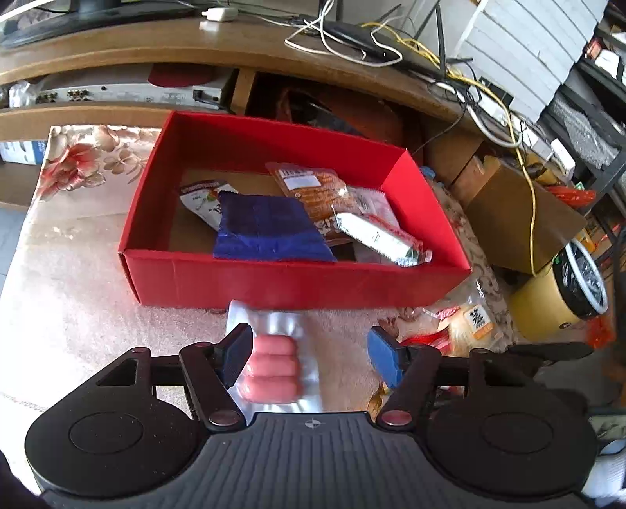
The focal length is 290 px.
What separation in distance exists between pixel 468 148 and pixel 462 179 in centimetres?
6.4

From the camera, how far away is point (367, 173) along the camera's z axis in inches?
14.23

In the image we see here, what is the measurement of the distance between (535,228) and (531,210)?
0.243 feet

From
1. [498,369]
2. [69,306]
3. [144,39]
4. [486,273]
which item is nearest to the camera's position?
[498,369]

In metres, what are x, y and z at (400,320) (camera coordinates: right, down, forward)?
(0.086, 0.056, 0.273)

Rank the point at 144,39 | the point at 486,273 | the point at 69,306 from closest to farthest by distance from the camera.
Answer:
the point at 69,306, the point at 144,39, the point at 486,273

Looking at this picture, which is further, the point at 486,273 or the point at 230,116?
the point at 486,273

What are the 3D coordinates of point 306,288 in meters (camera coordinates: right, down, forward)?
(-0.004, 0.018, 0.211)

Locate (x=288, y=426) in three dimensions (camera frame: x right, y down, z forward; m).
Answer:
(-0.005, 0.036, 0.058)

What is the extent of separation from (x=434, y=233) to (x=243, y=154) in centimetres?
22.5

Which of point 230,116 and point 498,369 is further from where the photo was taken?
point 230,116

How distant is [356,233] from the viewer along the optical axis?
222 mm

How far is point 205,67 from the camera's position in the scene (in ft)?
1.06

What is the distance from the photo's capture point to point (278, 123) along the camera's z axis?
0.931 feet

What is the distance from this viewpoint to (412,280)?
0.752ft

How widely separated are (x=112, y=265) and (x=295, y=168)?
0.699 feet

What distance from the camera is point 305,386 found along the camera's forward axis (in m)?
0.20

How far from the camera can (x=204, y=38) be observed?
0.26m

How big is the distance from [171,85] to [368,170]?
28.0cm

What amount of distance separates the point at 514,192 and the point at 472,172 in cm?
9.5

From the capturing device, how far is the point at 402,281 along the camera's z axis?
0.742 feet

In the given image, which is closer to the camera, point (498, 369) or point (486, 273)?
point (498, 369)

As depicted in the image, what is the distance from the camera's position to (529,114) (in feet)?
2.12
